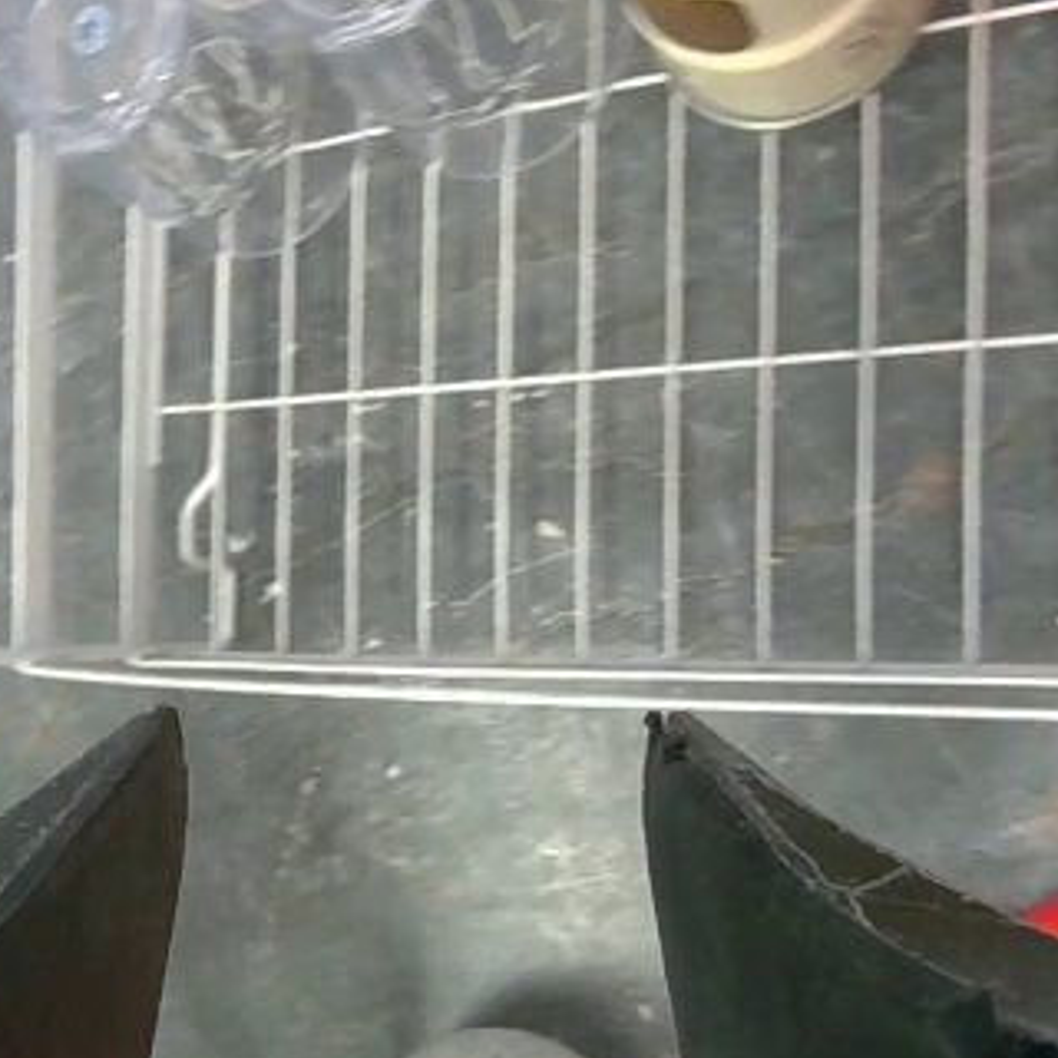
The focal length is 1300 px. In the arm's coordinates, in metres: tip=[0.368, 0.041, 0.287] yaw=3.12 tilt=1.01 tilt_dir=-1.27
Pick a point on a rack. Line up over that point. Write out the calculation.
Rack: pixel (1039, 388)
Where the gripper would land: (818, 696)
Offset right in the picture ≈ 0.063 m
Offset up in the picture ≈ 0.087 m
Picture right, in the arm's axes = (cos(yaw), sin(yaw)) = (cos(3.12), sin(3.12)) = (-1.000, 0.022)
Picture up, in the arm's axes = (-sin(yaw), cos(yaw)) = (-0.022, -1.000)
Move = offset right * picture right + offset up * picture up = 0.063 * (-1.000, 0.022) + 0.087 * (-0.022, -1.000) = (-0.065, -0.086) m
New position = tip + move = (0.368, 0.041) + (-0.065, -0.086) = (0.303, -0.045) m
Distance to move = sqrt((-0.065)^2 + (-0.086)^2) = 0.108 m
Lined up already (within 0.02 m)? 0.108 >= 0.02, so no
